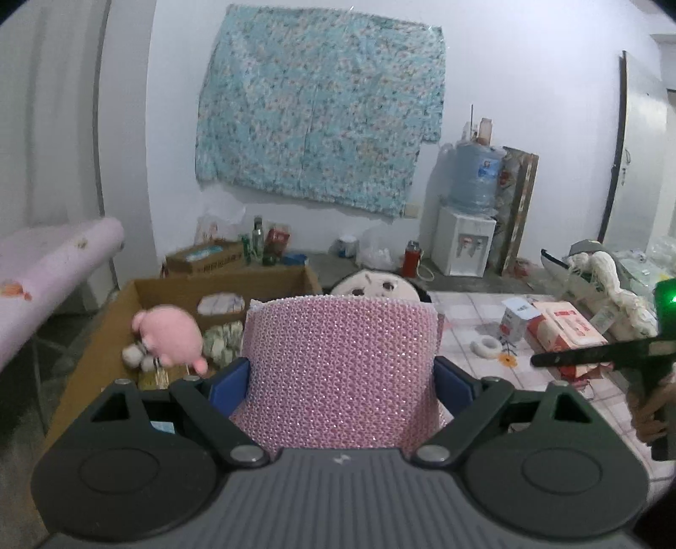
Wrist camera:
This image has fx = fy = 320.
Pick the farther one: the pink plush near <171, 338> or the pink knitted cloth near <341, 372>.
pink plush
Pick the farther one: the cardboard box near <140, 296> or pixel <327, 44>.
pixel <327, 44>
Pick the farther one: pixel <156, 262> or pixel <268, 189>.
pixel <268, 189>
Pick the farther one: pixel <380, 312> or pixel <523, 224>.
pixel <523, 224>
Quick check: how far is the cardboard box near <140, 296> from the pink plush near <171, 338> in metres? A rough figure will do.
0.1
